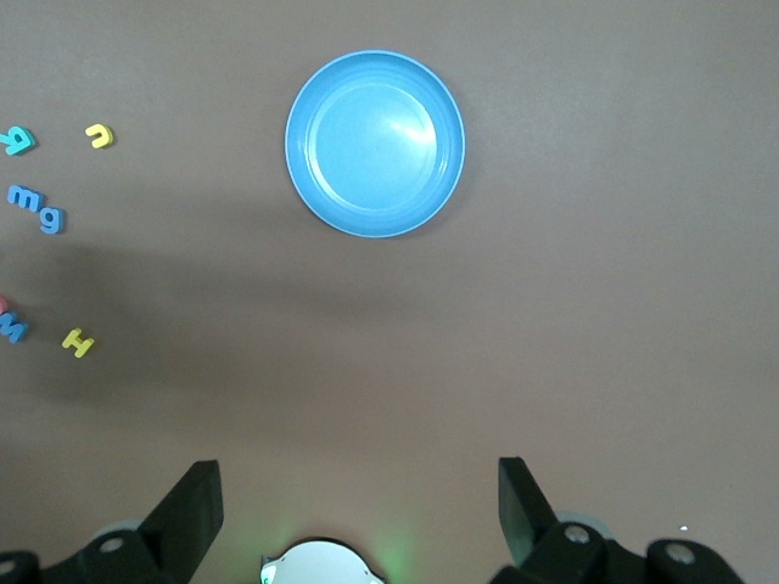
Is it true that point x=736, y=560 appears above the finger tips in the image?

No.

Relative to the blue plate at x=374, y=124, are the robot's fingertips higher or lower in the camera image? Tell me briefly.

In the camera image, the robot's fingertips appear lower than the blue plate at x=374, y=124.

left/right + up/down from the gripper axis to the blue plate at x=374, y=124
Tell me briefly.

Shift 0.6 centimetres to the left and 20.5 centimetres up.

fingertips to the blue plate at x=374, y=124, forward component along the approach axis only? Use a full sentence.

Counting only the direction the gripper points, the blue plate at x=374, y=124 is ahead of the jaw tips by 38.7 centimetres.

